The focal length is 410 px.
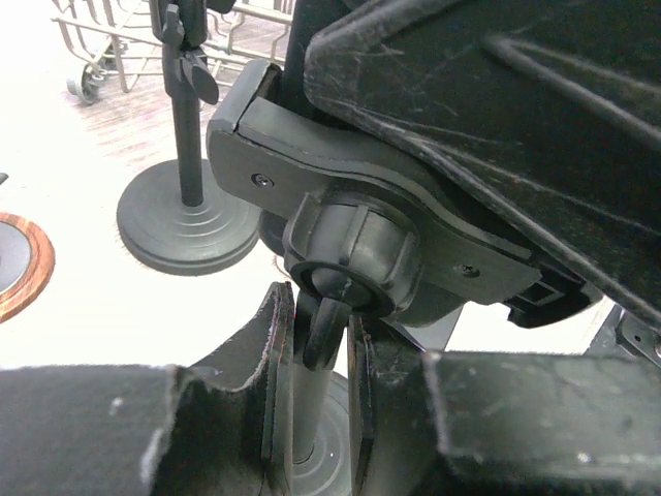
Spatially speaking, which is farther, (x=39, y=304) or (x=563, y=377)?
(x=39, y=304)

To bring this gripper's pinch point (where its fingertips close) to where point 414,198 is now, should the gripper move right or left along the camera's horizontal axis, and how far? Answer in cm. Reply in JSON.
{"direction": "right", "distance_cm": 2.0}

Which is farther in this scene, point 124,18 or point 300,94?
point 124,18

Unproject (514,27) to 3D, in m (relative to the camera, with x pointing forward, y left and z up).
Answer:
(0.052, -0.024, 0.029)

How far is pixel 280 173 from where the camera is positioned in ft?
0.287

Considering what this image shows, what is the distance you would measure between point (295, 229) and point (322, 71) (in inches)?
1.23

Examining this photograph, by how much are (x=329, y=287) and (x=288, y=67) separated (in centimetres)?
4.8

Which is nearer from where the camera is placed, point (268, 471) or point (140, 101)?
point (268, 471)

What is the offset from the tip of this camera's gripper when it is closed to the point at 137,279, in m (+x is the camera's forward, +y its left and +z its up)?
(0.140, 0.135, -0.003)

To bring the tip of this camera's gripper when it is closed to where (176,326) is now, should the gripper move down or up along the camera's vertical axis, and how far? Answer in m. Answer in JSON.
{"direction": "down", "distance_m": 0.034}

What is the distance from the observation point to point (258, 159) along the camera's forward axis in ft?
0.283

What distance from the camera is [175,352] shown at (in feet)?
0.870

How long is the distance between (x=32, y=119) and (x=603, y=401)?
1.469 ft

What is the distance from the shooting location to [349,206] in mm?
83

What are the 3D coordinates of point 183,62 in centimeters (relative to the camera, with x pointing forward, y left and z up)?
(20.2, 7.4, 9.4)

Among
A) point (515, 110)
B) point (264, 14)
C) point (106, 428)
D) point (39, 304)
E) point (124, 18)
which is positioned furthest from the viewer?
point (124, 18)

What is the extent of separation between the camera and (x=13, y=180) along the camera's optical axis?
1.030 feet

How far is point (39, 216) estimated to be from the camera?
0.301 metres

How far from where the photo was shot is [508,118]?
0.061 meters

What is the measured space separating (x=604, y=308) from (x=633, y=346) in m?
0.041

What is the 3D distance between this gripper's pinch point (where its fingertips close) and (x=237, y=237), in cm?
17.9

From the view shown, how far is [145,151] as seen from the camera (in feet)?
1.184

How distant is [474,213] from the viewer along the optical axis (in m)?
0.080

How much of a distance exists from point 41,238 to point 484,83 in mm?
321

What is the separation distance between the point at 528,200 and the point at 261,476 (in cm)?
7.0

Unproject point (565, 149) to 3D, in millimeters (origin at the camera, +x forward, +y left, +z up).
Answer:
(60, -35, 15)

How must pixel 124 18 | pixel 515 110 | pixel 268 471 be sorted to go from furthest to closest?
pixel 124 18, pixel 268 471, pixel 515 110
